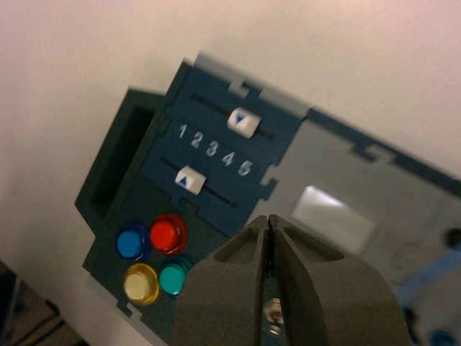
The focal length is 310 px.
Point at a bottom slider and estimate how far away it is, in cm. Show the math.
Position in the image: (190, 179)
Endpoints: (178, 172), (201, 186)
Size in the image = √((201 - 178)² + (186 - 172)²) = 27 px
Physical size ≈ 2.0 cm
Distance from the camera = focal length × physical size / size in the image = 310 × 2.0 / 27 = 23.0 cm
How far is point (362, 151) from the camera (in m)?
0.20
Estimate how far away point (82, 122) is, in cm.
38.8
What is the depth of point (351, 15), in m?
0.28
